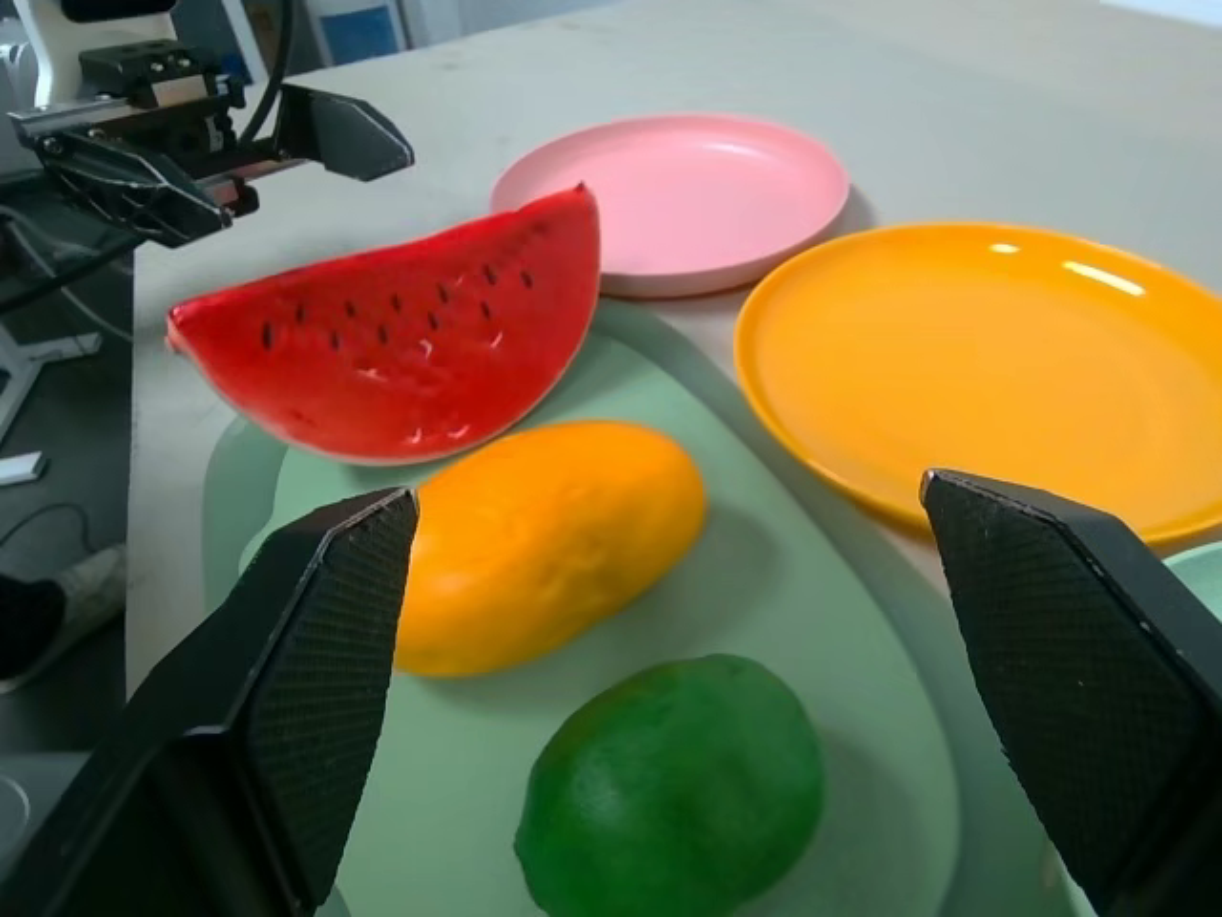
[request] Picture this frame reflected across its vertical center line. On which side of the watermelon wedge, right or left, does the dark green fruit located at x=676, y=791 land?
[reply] left
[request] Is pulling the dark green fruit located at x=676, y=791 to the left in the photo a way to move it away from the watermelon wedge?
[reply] no
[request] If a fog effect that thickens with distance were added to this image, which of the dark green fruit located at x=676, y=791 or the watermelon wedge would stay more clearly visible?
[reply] the dark green fruit
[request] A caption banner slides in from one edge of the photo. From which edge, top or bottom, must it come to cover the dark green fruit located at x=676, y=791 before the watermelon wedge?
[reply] bottom
